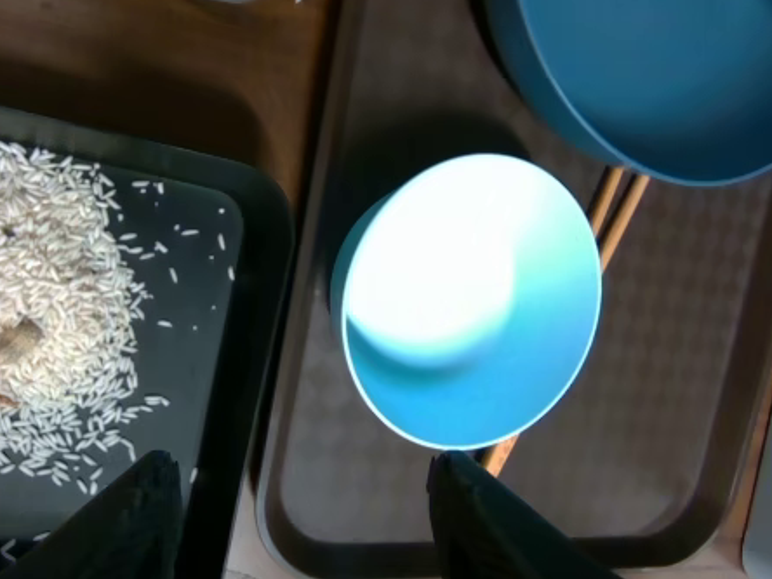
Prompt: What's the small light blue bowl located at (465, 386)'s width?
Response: 4.5 inches

